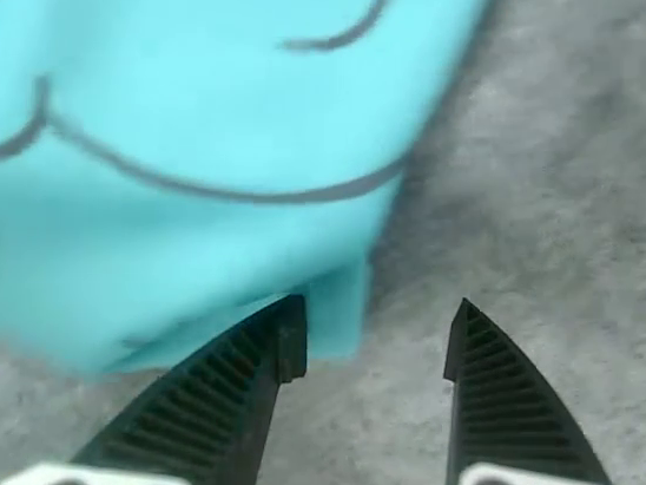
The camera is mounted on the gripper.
Prompt: Which one's further back, the point at column 643, row 395 or the point at column 117, row 124?
Response: The point at column 643, row 395.

Prompt: What depth would a depth sensor at the camera report for the point at column 638, row 327? Report lengths in millimetres.
Response: The camera is 138 millimeters from the point at column 638, row 327.

Prompt: Estimate the distance between the camera and the point at column 125, row 427. Report lengths in millimetres.
Response: Roughly 89 millimeters from the viewpoint.

Prompt: What's the depth of the point at column 445, row 463 in this frame? Report lengths in millimetres.
Response: 161 millimeters.

Prompt: What depth does the camera see the point at column 298, row 106 at? Report lengths in millimetres.
Response: 114 millimeters from the camera.

Prompt: I'd like the distance from the camera to the point at column 645, row 106. Report lengths in millimetres.
Response: About 115 millimeters from the camera.

